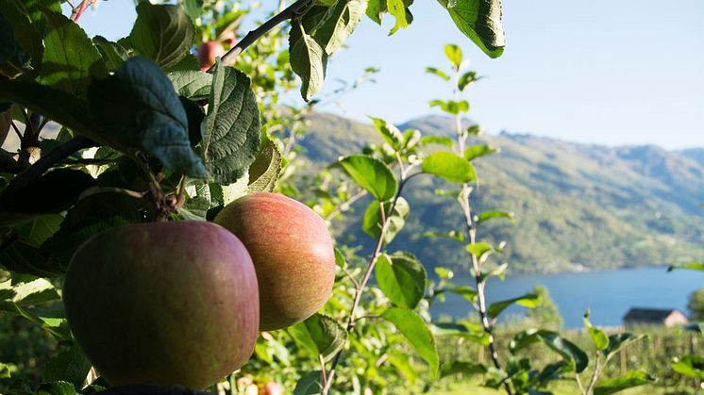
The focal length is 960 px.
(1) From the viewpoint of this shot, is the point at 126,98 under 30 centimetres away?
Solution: No
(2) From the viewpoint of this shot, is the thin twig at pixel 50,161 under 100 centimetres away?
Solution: Yes
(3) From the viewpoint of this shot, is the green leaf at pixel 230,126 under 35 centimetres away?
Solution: No
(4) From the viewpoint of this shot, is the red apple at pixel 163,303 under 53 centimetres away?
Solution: Yes
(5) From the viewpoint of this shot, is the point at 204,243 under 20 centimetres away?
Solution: No
